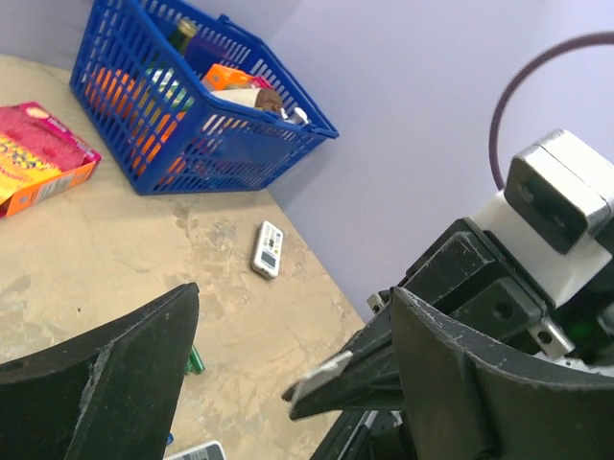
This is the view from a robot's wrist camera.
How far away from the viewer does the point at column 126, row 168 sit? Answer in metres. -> Looks like 0.542 m.
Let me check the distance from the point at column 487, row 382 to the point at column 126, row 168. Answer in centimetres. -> The distance is about 57.7 cm.
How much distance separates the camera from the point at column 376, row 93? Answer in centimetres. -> Roughly 76.9 cm.
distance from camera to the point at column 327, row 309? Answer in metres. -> 0.719 m or so.
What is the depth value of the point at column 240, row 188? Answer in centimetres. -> Depth: 73.9 cm.
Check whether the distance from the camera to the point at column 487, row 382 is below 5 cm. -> nope
